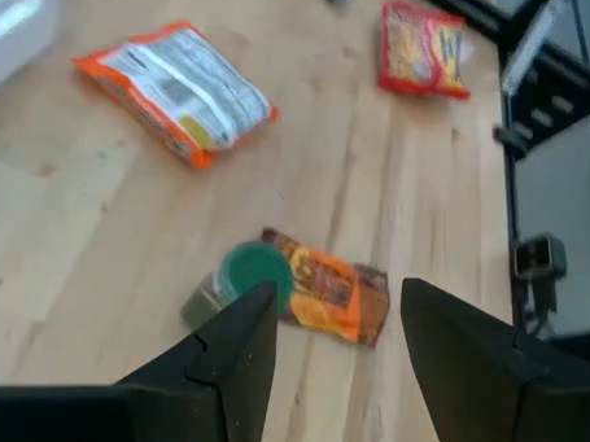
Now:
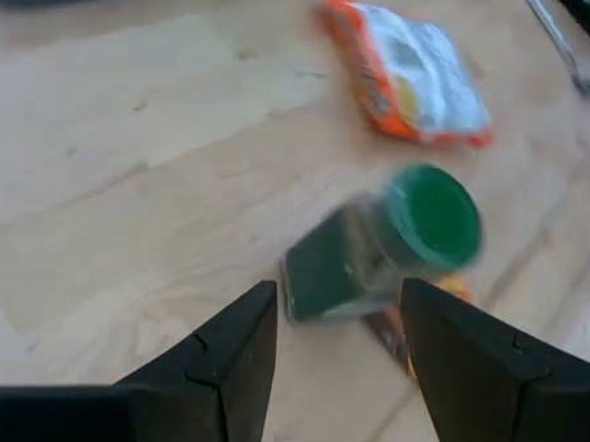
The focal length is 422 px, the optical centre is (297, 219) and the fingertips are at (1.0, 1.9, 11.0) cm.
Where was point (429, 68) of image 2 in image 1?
[201, 92]
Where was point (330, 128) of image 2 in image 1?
[155, 185]
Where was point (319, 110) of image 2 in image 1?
[138, 175]
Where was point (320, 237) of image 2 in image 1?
[197, 304]
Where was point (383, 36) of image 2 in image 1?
[149, 85]
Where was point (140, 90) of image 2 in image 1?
out of view
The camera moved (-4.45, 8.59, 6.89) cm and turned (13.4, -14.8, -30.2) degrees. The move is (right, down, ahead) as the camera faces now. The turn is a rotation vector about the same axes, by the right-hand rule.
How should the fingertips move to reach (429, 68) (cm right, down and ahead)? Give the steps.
Same point in image 1: (201, 92)
Lens distortion: small
With the camera's turn undone = (201, 92) rotated by (-13.4, 14.8, 30.2) degrees = (357, 190)
Parallax in y = 190 − 68 = 122 px
Pixels from centre = 190 − 219 = -29 px
Depth = (focal length × move down − pixels from centre × move ahead) ÷ parallax = (422 × 8.59 − (-29) × 6.89) ÷ 122 = (3624.98 − (-199.81)) ÷ 122 = 3824.79 ÷ 122 = 31.4 cm
Right of the camera = (x − centre x) × depth ÷ focal length = (429 − 297) × 31.4 ÷ 422 = 9.8 cm
Down from the camera = (y − centre y) × depth ÷ focal length = (68 − 219) × 31.4 ÷ 422 = -11.2 cm
Offset = (right, down, depth) − fingertips = (9.8, -11.2, 31.4) − (1.0, 1.9, 11.0) = (8.8, -13.1, 20.4) cm
Is that point where the fingertips would close? no
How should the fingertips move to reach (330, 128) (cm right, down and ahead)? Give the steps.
Same point in image 1: (155, 185)
Lens distortion: small
With the camera's turn undone = (155, 185) rotated by (-13.4, 14.8, 30.2) degrees = (274, 243)
Parallax in y = 243 − 128 = 115 px
Pixels from centre = 243 − 219 = 24 px
Depth = (focal length × move down − pixels from centre × move ahead) ÷ parallax = (422 × 8.59 − 24 × 6.89) ÷ 115 = (3624.98 − 165.36) ÷ 115 = 3459.62 ÷ 115 = 30.1 cm
Right of the camera = (x − centre x) × depth ÷ focal length = (330 − 297) × 30.1 ÷ 422 = 2.4 cm
Down from the camera = (y − centre y) × depth ÷ focal length = (128 − 219) × 30.1 ÷ 422 = -6.5 cm
Offset = (right, down, depth) − fingertips = (2.4, -6.5, 30.1) − (1.0, 1.9, 11.0) = (1.4, -8.4, 19.1) cm
Is that point where the fingertips would close? no
